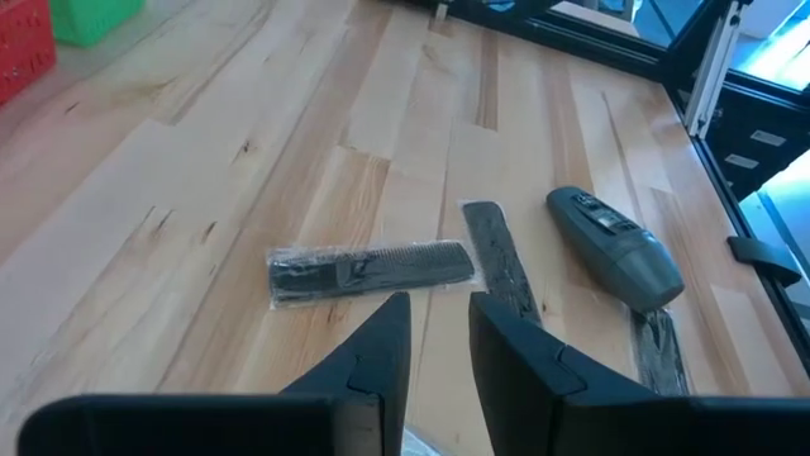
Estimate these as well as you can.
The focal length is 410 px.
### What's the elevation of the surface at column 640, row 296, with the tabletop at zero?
Its height is 0.027 m.

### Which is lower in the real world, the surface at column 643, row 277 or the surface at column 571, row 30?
It's the surface at column 571, row 30.

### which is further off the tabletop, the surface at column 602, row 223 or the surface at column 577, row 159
The surface at column 602, row 223 is higher.

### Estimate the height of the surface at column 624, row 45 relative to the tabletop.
It's 0.017 m up.

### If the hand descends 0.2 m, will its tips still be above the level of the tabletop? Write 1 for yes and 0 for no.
0

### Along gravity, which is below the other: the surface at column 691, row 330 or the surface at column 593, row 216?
It's the surface at column 691, row 330.

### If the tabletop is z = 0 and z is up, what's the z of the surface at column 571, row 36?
Its height is 0.018 m.

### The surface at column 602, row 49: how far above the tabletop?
It's 0.016 m up.

